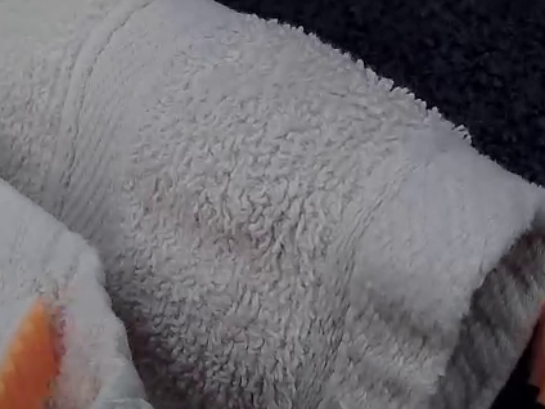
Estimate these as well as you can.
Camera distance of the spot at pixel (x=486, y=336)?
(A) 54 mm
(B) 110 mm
B
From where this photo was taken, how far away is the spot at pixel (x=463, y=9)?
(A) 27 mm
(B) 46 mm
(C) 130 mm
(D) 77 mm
C
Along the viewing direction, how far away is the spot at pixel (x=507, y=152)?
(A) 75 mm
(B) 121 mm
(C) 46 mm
B
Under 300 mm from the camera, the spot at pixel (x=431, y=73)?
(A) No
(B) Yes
B
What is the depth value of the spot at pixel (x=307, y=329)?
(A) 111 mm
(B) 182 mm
A
